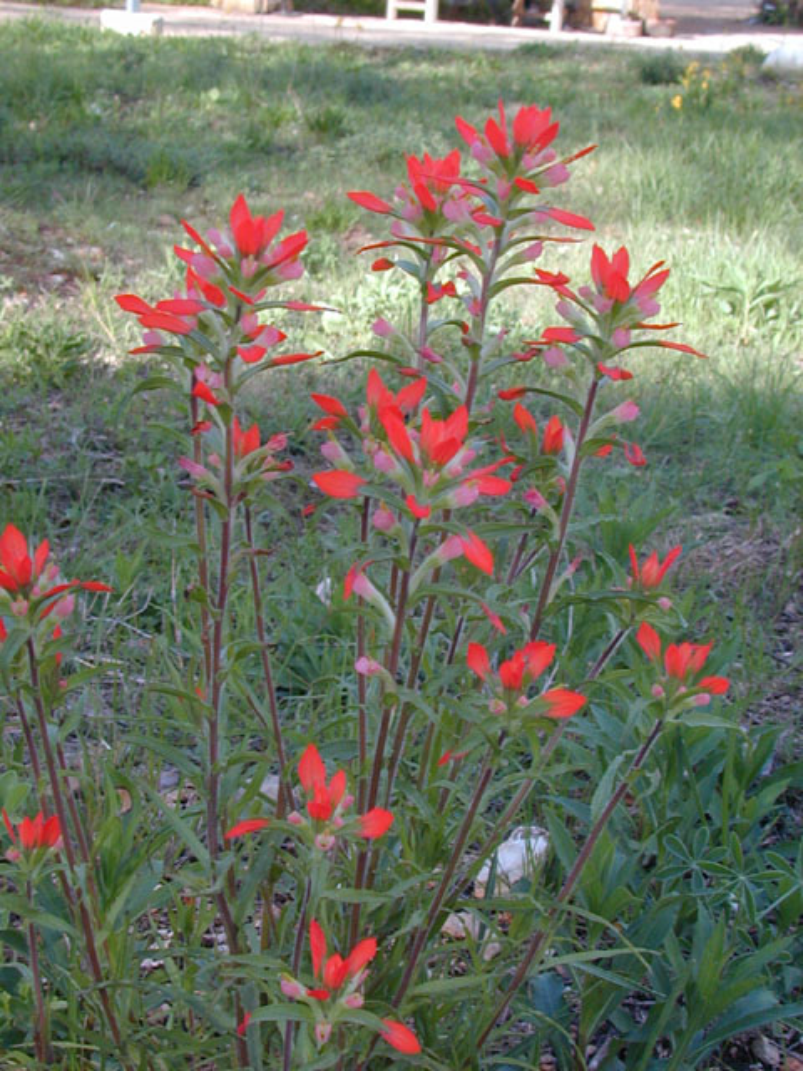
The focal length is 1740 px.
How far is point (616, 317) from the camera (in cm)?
88.2
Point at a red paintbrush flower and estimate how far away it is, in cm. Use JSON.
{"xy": [681, 666], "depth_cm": 87.4}
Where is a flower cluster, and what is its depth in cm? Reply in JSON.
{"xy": [342, 991], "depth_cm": 78.1}
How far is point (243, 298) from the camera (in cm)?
80.2
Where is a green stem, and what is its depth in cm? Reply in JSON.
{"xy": [71, 854], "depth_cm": 86.1}
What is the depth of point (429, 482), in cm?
78.2
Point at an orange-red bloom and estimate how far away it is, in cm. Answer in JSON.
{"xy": [335, 802], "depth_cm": 79.7}
